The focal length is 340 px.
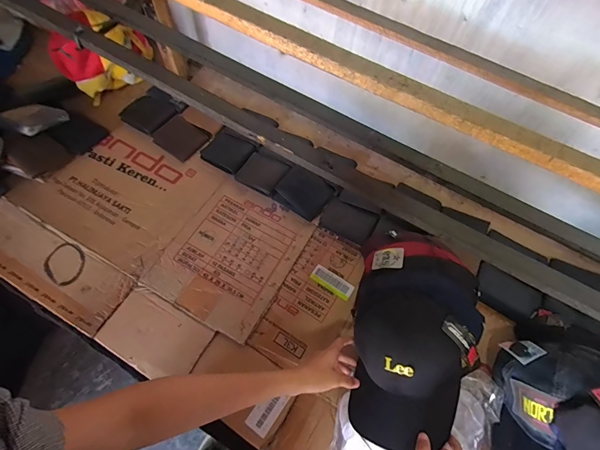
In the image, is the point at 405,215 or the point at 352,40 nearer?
the point at 405,215

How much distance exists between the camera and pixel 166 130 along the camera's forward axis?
2.832 ft

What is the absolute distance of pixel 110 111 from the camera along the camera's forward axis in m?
0.906

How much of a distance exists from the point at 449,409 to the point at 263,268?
40.6cm

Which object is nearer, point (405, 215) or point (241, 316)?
point (405, 215)

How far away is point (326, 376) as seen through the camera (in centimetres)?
48.3

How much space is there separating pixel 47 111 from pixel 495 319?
1109 millimetres

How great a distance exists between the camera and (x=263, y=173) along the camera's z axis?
0.795 m

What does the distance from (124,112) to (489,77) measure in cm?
83.9

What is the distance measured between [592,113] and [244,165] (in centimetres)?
63.6

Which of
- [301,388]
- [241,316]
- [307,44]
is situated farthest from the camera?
[241,316]

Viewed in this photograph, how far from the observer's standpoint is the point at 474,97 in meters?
0.670

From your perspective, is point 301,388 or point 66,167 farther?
point 66,167

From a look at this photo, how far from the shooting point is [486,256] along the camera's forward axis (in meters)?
0.506

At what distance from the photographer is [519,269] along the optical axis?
0.493m

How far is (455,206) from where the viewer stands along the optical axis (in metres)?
0.813

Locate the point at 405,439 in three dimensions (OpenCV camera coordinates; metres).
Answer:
(0.145, 0.296, 0.464)

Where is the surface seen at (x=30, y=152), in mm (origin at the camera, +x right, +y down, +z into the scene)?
(-614, -166, 768)

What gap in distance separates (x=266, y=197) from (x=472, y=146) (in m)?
0.493

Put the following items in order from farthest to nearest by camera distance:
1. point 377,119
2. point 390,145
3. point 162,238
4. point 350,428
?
point 377,119 > point 162,238 > point 390,145 > point 350,428

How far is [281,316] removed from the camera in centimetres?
67.0

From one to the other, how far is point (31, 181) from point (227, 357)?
60.0 cm

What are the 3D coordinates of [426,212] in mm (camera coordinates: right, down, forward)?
(194, -19, 518)
